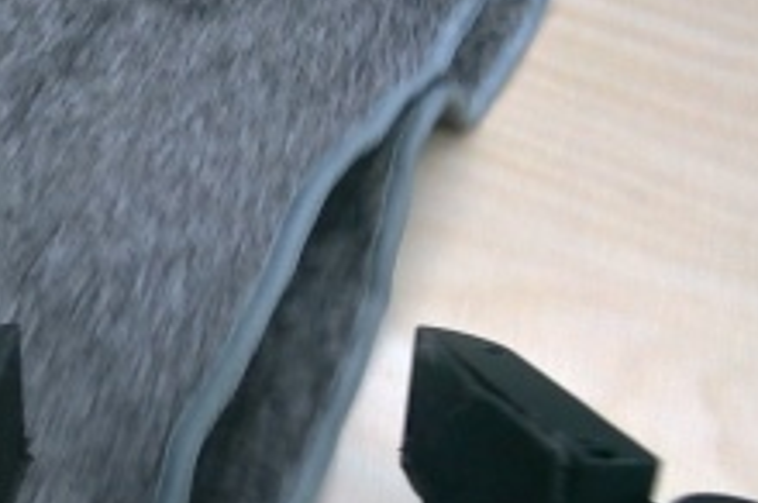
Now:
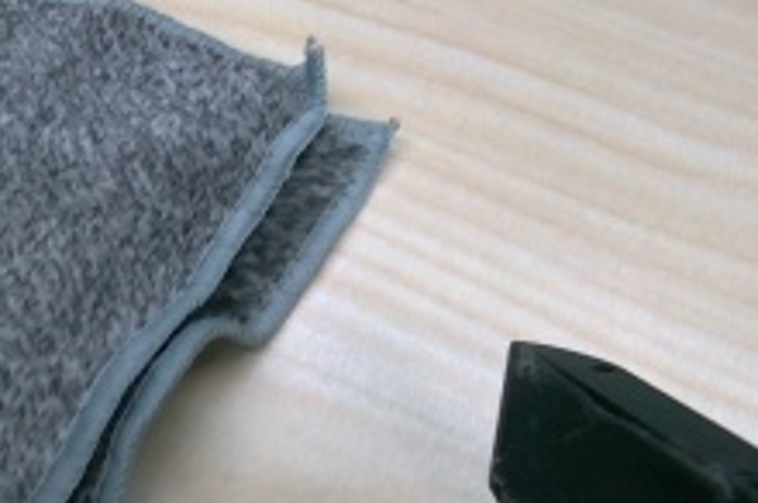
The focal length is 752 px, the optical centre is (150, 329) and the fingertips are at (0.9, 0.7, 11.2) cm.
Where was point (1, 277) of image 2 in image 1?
[270, 62]
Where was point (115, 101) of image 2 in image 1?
out of view
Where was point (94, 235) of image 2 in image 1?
[347, 30]
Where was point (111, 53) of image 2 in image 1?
out of view
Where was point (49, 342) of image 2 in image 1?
[325, 100]
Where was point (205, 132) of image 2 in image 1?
out of view
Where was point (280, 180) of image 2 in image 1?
[481, 2]
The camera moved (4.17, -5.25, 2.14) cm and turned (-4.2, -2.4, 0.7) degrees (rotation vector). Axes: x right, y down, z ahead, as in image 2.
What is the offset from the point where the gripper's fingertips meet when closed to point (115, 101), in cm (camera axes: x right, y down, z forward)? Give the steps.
Same point in image 1: out of view, so can't triangulate
Estimated depth ≈ 16.8 cm
Right of the camera = (x - centre x) × depth / focal length = (115 - 150) × 16.8 / 752 = -0.8 cm
Down from the camera = (y - centre y) × depth / focal length = (101 - 329) × 16.8 / 752 = -5.1 cm
Offset = (right, down, depth) - fingertips = (-0.8, -5.1, 16.8) - (0.9, 0.7, 11.2) = (-1.7, -5.8, 5.6) cm
Between the fingers? no
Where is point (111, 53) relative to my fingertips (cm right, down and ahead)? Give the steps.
Same point in image 1: out of view, so can't triangulate
Estimated depth ≈ 17.2 cm
Right of the camera = (x - centre x) × depth / focal length = (111 - 150) × 17.2 / 752 = -0.9 cm
Down from the camera = (y - centre y) × depth / focal length = (53 - 329) × 17.2 / 752 = -6.3 cm
Offset = (right, down, depth) - fingertips = (-0.9, -6.3, 17.2) - (0.9, 0.7, 11.2) = (-1.8, -7.0, 6.0) cm
Between the fingers? no
